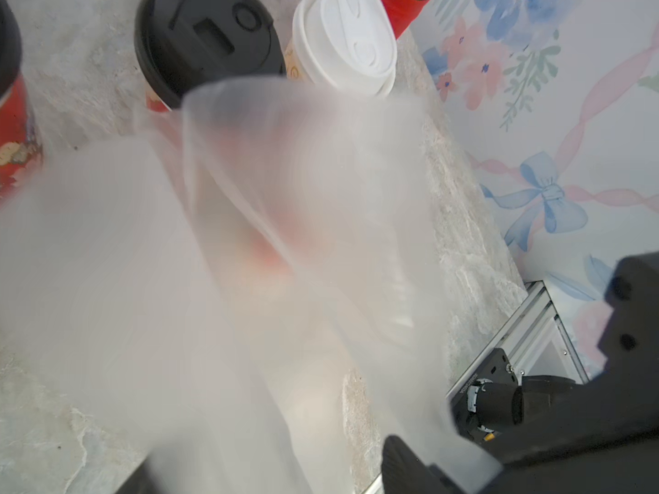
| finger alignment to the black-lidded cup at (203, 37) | 45 millimeters left, 120 millimeters up. |
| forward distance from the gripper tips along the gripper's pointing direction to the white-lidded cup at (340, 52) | 189 millimeters. |
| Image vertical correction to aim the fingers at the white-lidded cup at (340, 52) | Up. |
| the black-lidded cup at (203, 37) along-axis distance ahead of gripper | 141 millimeters. |
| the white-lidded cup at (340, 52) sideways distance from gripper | 37 millimeters right. |
